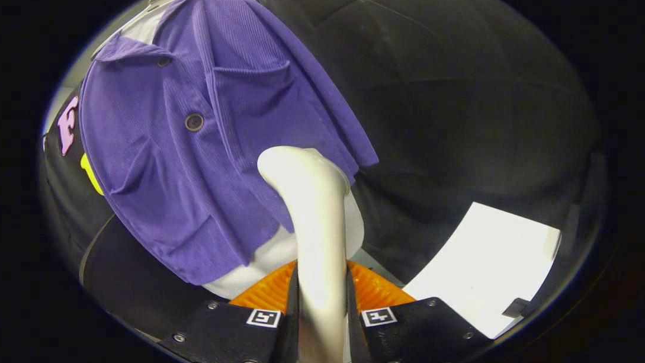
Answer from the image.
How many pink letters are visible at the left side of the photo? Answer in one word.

One

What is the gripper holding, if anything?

A smooth white handle-like object

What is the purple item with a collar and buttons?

It is a purple corduroy jacket.

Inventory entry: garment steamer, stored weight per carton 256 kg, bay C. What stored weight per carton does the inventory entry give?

The entry gives a stored weight of 256 kg per carton.

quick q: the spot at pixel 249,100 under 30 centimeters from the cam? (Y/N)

Y.

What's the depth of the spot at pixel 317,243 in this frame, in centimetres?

Roughly 11.4 centimeters.

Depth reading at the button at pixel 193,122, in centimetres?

Roughly 15.0 centimeters.

